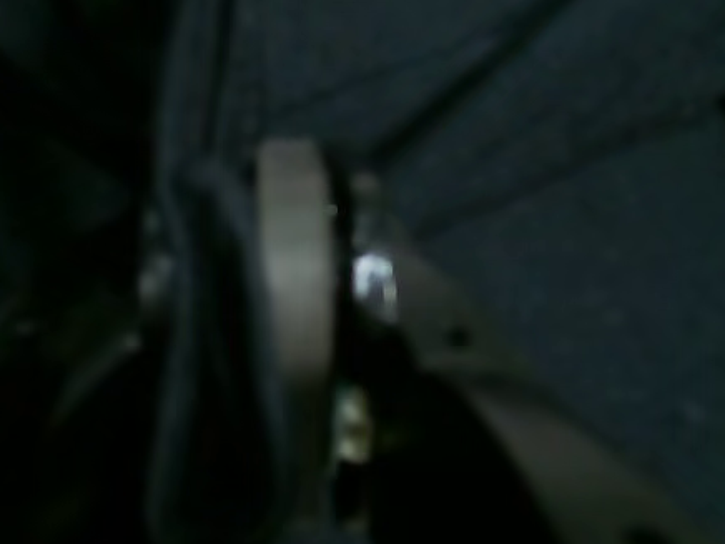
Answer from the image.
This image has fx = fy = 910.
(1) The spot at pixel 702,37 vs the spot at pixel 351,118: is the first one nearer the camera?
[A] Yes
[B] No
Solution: B
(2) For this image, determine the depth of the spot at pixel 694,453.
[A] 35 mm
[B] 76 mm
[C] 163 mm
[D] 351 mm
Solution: C
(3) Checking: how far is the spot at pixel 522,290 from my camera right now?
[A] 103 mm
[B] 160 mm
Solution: B
